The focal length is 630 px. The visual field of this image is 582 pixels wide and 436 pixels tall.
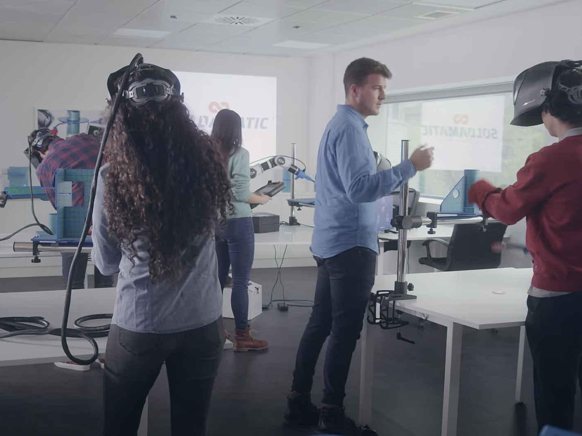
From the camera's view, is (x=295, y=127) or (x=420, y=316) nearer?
(x=420, y=316)

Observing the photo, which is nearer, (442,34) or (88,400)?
(88,400)

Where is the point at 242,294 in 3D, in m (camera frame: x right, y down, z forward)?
(-0.28, 0.45, 3.66)

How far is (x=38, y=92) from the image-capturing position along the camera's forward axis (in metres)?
6.68

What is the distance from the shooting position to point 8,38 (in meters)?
6.44

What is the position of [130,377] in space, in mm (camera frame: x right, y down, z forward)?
(-353, 352, 1360)

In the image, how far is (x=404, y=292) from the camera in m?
2.42

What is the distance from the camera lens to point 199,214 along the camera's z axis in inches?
54.3

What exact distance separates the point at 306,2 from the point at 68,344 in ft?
13.0

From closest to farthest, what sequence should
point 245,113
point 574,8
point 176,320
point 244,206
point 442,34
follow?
point 176,320
point 244,206
point 574,8
point 442,34
point 245,113

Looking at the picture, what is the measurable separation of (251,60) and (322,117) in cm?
111

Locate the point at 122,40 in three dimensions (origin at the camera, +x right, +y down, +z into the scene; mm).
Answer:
(-1820, -1919, 6664)

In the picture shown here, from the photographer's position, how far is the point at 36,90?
667 centimetres

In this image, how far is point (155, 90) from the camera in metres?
1.35

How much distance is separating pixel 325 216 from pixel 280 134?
18.1 ft

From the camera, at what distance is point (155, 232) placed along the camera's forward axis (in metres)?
1.32

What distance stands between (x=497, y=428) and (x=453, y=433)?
73cm

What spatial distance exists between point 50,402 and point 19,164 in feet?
14.4

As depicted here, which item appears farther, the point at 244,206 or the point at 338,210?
the point at 244,206

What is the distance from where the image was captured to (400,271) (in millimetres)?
2435

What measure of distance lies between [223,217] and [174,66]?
6.20m

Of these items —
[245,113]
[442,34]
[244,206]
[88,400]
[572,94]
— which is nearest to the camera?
[572,94]

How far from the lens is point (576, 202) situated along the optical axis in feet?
5.98
